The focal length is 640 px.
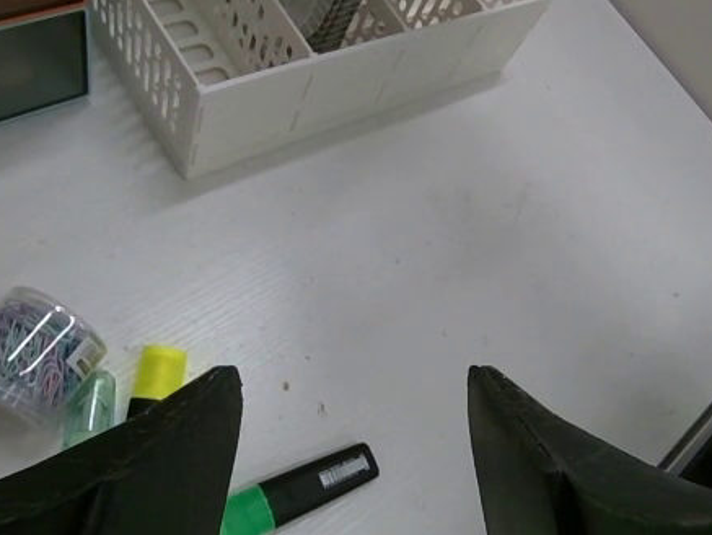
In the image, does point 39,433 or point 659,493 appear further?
point 39,433

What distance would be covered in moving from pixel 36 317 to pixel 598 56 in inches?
23.19

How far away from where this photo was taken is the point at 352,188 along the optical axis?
0.484 meters

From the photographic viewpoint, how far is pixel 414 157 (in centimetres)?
51.9

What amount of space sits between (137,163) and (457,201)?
0.789 ft

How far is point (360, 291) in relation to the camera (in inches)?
17.58

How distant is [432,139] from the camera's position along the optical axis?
1.754 feet

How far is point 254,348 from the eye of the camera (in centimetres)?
40.3

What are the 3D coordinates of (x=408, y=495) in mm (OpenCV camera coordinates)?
(33, 143, 392)

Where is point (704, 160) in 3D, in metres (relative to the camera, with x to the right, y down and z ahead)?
(0.359, -0.110, 0.650)

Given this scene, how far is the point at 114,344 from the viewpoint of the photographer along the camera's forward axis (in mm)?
377

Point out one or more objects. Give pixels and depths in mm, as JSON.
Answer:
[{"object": "green highlighter", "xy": [297, 493], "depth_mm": 358}, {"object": "yellow highlighter", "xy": [155, 374], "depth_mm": 361}]

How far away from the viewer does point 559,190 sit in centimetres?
55.8

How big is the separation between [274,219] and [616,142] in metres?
0.360

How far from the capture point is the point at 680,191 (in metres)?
0.615

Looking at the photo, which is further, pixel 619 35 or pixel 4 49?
pixel 619 35

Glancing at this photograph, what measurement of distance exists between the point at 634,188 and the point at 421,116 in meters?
0.219

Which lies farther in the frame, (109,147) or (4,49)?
(109,147)
